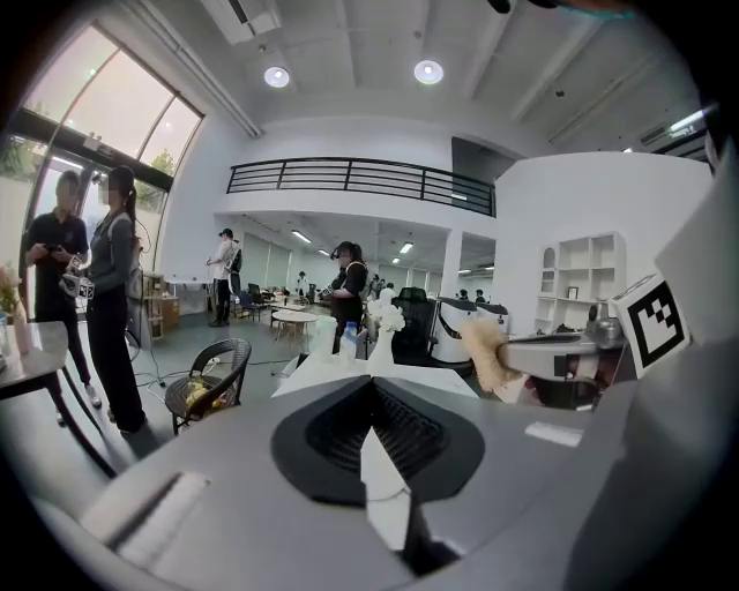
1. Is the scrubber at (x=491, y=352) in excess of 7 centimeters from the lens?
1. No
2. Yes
2. Yes
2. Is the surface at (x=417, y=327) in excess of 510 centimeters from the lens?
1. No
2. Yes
1. No
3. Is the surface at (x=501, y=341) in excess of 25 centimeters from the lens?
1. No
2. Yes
1. No
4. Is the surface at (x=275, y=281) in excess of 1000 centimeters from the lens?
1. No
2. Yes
1. No
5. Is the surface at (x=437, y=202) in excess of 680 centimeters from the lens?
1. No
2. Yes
1. No
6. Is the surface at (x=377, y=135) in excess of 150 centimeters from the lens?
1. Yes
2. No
1. Yes
